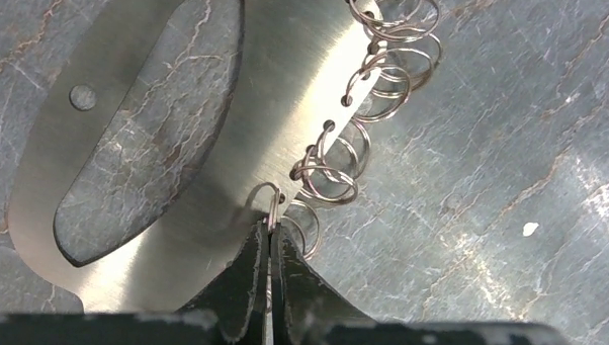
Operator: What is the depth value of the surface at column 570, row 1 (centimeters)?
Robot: 16.4
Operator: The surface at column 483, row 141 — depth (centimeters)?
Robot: 17.2
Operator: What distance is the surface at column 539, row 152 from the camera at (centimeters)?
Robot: 18.0
